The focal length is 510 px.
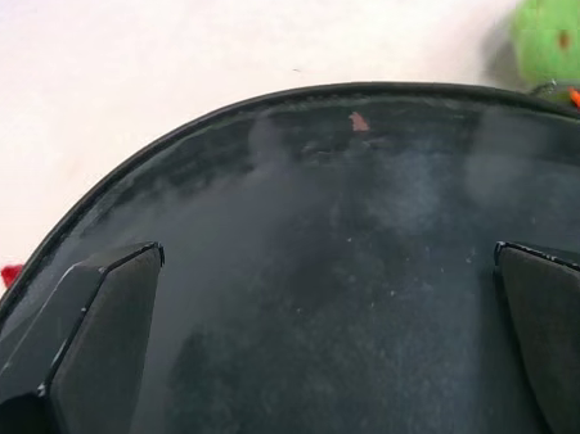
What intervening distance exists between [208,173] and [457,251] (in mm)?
69

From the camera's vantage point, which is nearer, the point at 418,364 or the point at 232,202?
the point at 418,364

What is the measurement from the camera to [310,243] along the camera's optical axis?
11.8cm

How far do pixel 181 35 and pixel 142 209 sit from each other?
12.0 centimetres

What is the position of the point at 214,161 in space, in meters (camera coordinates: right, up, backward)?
(-0.021, 0.016, -0.143)

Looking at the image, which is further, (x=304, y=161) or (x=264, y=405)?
(x=304, y=161)

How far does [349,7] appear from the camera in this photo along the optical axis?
0.20 meters

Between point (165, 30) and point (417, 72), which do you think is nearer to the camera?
point (417, 72)

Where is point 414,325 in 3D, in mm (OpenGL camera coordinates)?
(25, -22, -101)

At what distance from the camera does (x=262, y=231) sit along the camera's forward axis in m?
0.12

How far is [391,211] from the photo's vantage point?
11.9cm

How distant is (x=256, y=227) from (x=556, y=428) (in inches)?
2.93

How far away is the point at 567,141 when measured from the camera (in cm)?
11.8

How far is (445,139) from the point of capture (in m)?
0.13

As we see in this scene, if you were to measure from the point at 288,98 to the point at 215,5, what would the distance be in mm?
113

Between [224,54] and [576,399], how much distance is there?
179 millimetres

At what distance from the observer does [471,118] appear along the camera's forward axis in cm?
12.8

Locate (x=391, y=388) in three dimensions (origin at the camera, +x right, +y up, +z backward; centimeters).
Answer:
(1.9, -3.2, -9.5)

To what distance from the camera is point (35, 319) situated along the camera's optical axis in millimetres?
69

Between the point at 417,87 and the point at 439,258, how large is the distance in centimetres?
5.2

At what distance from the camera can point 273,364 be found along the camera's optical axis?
0.336 feet

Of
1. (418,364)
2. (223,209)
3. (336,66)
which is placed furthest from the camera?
(336,66)

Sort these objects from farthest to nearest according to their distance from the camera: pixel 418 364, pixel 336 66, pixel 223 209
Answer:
pixel 336 66, pixel 223 209, pixel 418 364
